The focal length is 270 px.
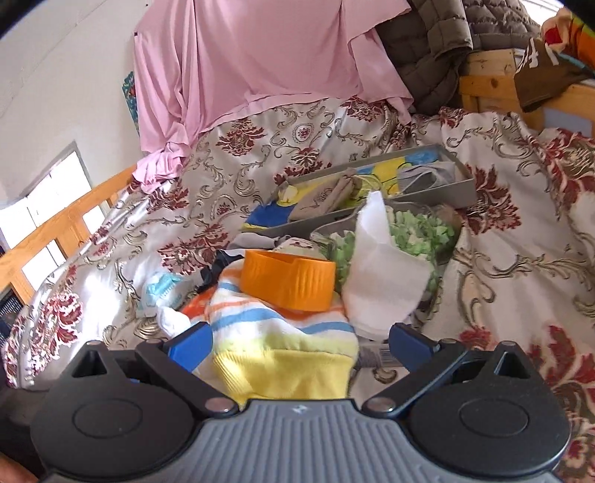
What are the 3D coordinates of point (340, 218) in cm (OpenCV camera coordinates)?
(5.1, -5.1, 35.8)

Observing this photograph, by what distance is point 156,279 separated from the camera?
0.347 m

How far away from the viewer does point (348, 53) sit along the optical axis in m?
0.844

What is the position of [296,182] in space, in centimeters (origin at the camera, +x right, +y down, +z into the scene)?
(-1.1, -17.2, 61.3)

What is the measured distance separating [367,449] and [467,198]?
34.5cm

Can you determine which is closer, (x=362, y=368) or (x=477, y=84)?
(x=362, y=368)

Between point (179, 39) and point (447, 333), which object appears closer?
point (447, 333)

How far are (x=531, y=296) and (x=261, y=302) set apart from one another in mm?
247

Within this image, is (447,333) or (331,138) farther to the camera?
(331,138)

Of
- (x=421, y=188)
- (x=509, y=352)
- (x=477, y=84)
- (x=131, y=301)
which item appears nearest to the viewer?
(x=509, y=352)

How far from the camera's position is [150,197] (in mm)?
640

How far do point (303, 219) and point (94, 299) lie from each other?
0.344 m

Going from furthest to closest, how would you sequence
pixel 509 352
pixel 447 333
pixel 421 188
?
pixel 421 188 > pixel 447 333 > pixel 509 352

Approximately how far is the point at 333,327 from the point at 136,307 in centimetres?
32.5

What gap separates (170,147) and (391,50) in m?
0.877

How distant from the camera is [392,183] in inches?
18.43

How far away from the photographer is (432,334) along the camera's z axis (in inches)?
8.18

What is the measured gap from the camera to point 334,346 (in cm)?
18.5

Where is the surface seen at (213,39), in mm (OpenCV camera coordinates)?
(-372, -926, 854)

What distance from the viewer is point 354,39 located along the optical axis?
65.0 cm

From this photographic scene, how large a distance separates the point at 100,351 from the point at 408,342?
11.1 centimetres

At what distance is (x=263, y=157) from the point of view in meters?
0.680

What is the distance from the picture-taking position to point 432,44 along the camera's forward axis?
1.647 feet
